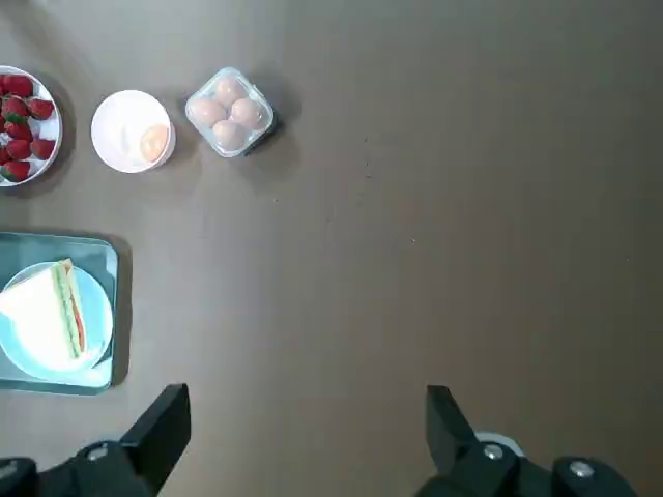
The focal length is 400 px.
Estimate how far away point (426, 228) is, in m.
0.608
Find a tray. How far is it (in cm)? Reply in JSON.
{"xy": [22, 249], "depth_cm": 63.3}
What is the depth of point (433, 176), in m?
0.604
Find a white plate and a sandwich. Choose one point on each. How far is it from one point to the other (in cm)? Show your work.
White plate: at (49, 129), depth: about 62.0 cm
Sandwich: at (42, 304), depth: about 57.3 cm
Difference across the image: about 26.8 cm
Depth difference = 62.0 - 57.3 = 4.7 cm
Distance = sqrt(difference across the image^2 + depth difference^2) = sqrt(26.8^2 + 4.7^2) = 27.2 cm
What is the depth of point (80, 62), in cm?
62.0
